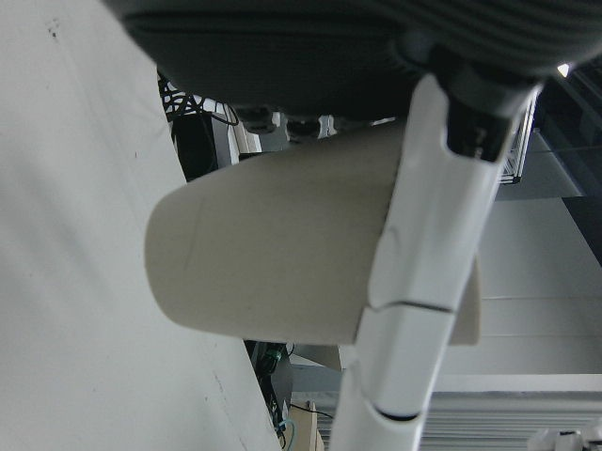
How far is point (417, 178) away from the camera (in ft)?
0.264

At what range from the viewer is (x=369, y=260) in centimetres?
10.9

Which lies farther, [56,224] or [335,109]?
[56,224]

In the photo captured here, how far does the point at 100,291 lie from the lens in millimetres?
408

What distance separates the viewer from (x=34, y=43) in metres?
0.342

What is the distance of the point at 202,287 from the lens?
13.0 cm

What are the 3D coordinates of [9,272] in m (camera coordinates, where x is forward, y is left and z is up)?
(0.309, 0.209, -0.035)

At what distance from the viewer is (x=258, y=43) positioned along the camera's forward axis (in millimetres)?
74

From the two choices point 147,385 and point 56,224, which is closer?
point 56,224

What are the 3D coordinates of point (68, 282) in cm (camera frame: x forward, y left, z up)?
(36.7, 19.8, -5.0)

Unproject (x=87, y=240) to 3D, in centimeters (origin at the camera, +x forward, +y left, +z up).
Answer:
(39.3, 19.5, -1.5)

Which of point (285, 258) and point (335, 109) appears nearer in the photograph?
point (335, 109)

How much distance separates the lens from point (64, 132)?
371 mm

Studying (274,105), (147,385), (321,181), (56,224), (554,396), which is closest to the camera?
(274,105)

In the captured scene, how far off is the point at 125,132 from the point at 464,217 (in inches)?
17.82

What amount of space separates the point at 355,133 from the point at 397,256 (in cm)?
5.0

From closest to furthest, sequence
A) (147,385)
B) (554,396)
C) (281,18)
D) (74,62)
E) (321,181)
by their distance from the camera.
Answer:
(281,18)
(321,181)
(74,62)
(147,385)
(554,396)

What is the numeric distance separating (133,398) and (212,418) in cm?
23.4

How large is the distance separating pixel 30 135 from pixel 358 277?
1.070ft

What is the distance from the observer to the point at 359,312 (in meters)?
0.112

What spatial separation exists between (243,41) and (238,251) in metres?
0.063

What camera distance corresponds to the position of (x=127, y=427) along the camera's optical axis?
0.439m

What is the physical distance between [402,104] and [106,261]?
1.290ft
